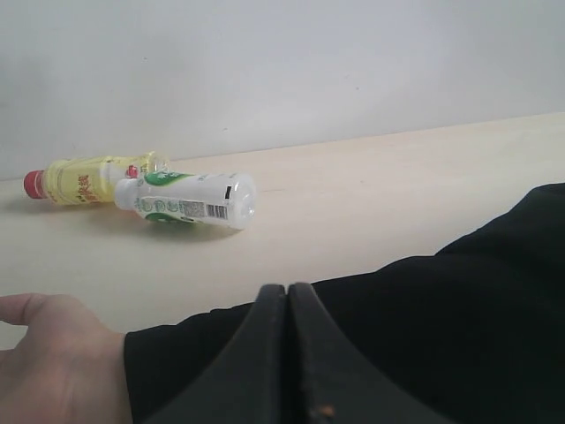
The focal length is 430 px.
The spot at (557, 172) sits 0.52 m from the camera.
The range from the camera to the spot at (86, 285) is 0.46 m.
The camera sees the spot at (147, 132) at a depth of 0.69 m.
The camera's distance to the spot at (128, 71) comes out to 0.63 m.
Between the spot at (313, 223) and the spot at (158, 138), the nearer to the camera turns out to be the spot at (313, 223).
